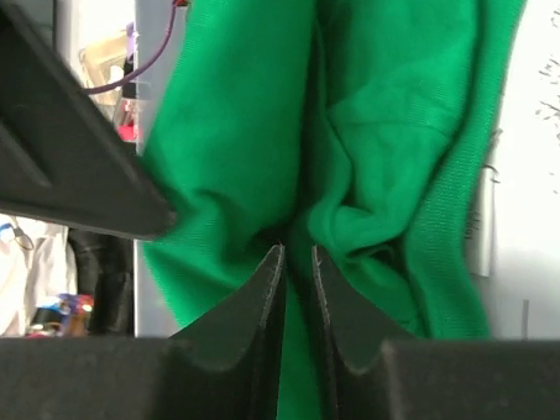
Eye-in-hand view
Is it the spot at 512,132 or the spot at 266,220 that's closer to the camera? Format: JSON Answer: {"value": "spot at 512,132"}
Is it the spot at 514,224 or the spot at 178,409 that's closer to the camera? Format: JSON Answer: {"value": "spot at 178,409"}
distance from the spot at 512,132 to the spot at 266,220, in m? Format: JSON Answer: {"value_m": 0.09}
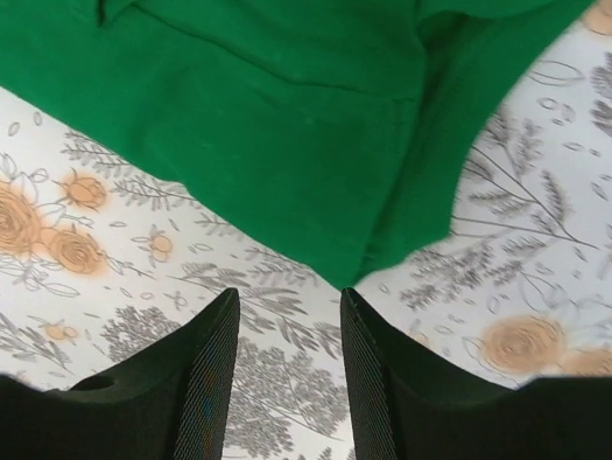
Is it the spot at 143,312 or the spot at 500,197 that's closer to the camera? Format: JSON Answer: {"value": "spot at 500,197"}
Is it the spot at 180,243 or the spot at 247,96 that's closer to the camera? Format: JSON Answer: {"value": "spot at 247,96"}
distance from the spot at 143,312 to the spot at 345,251, in m? Format: JSON Answer: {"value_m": 0.13}
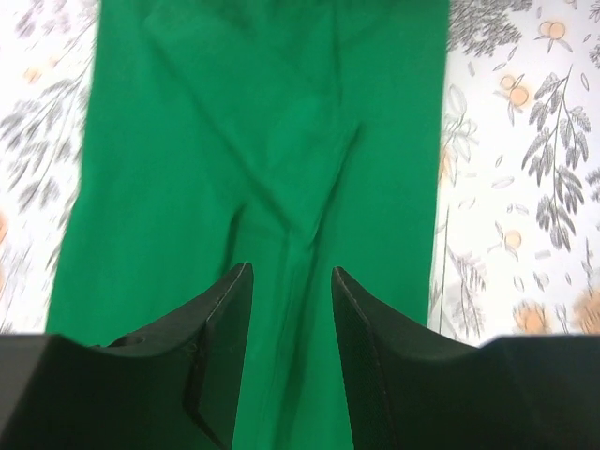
Is it the spot at 478,395 or the spot at 408,81 that's closer to the camera? Format: JSON Answer: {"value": "spot at 478,395"}
Is it the spot at 198,110 or the spot at 240,294 that's closer to the camera? Format: JSON Answer: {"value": "spot at 240,294"}
distance from the spot at 478,395 to the spot at 167,57, in m? Format: JSON Answer: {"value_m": 0.27}
